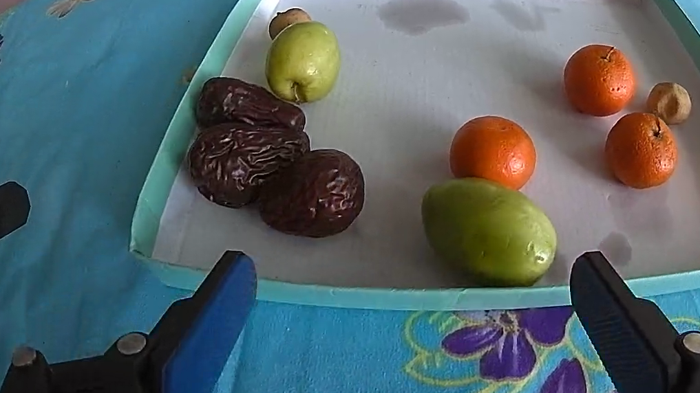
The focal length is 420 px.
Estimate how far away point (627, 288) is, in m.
0.084
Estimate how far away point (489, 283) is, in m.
0.137
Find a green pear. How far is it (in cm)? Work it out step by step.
Pixel: (303, 57)
Edges: (266, 62), (340, 62)
Span in pixels = 340 - 266 = 74 px
Real span ≈ 3.7 cm
Distance = focal length · real span / span in pixels = 420 · 3.7 / 74 = 21.0 cm
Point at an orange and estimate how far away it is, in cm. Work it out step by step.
Pixel: (490, 147)
Edges: (452, 142), (535, 159)
Span in pixels = √((535 - 452)² + (159 - 142)²) = 85 px
Real span ≈ 3.5 cm
Distance = focal length · real span / span in pixels = 420 · 3.5 / 85 = 17.3 cm
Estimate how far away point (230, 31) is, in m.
0.236
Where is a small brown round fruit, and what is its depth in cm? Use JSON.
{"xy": [670, 100], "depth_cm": 19.4}
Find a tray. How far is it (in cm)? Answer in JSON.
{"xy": [444, 38], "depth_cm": 25.8}
